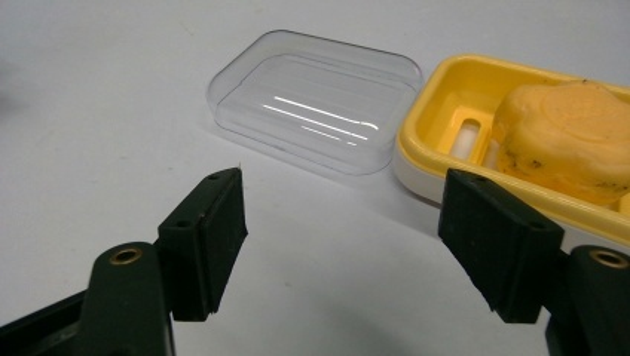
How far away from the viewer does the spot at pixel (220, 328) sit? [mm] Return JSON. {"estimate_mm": 140}
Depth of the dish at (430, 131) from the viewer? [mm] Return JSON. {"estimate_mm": 180}
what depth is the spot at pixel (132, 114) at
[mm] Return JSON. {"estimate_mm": 235}
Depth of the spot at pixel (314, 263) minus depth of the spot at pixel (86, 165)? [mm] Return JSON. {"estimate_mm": -52}
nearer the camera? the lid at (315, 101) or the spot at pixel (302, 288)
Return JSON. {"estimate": "spot at pixel (302, 288)"}
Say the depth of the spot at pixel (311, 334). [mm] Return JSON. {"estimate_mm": 136}
